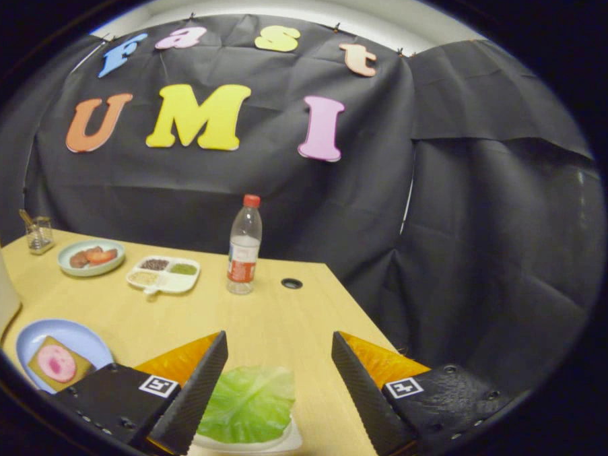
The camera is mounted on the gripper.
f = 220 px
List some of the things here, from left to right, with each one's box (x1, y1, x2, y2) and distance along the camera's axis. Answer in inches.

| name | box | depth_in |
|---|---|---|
| white divided tray | [127, 255, 200, 293] | 17.2 |
| yellow letter | [146, 84, 251, 150] | 22.6 |
| clear plastic bottle | [227, 194, 262, 294] | 16.7 |

